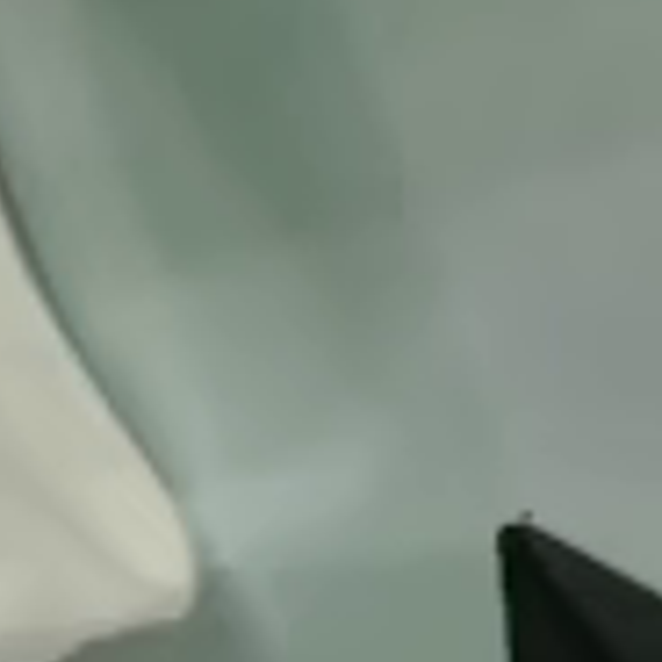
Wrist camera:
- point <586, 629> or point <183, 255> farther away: point <183, 255>
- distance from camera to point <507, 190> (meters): 0.187
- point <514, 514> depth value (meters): 0.198
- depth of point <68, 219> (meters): 0.223
